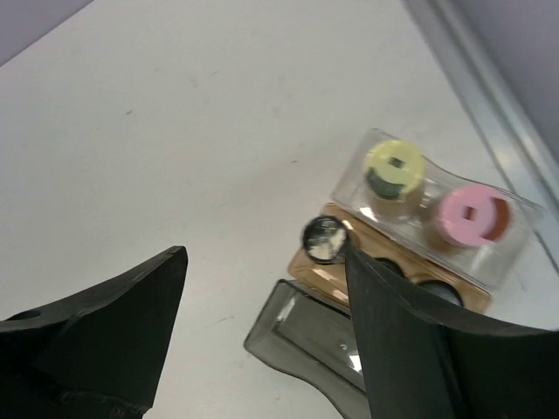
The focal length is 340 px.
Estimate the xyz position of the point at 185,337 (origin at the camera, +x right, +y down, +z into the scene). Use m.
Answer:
(-0.120, 0.156, 0.433)

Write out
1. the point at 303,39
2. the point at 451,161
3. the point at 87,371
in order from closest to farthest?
the point at 87,371, the point at 451,161, the point at 303,39

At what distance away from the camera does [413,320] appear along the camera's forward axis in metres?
0.075

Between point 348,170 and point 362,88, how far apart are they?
0.325ft

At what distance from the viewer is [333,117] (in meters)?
0.406

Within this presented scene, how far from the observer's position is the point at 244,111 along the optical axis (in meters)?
0.445

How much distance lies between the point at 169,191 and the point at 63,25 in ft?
1.231

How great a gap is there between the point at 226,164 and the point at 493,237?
310mm

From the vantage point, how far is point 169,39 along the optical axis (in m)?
0.497

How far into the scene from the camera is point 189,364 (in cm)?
42.7

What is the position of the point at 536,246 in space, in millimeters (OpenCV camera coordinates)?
(249, 31, 328)

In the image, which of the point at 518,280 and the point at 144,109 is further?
the point at 144,109

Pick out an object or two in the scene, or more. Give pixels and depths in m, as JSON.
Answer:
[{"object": "grey tray", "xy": [314, 335], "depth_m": 0.381}, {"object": "yellow-lidded jar", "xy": [395, 166], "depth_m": 0.270}, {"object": "pink-lidded jar", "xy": [472, 216], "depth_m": 0.248}]

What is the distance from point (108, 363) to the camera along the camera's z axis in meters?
0.083

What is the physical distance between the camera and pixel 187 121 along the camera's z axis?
0.470 meters

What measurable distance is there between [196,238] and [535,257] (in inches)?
14.77

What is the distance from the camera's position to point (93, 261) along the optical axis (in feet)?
1.618

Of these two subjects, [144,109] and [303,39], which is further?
[144,109]
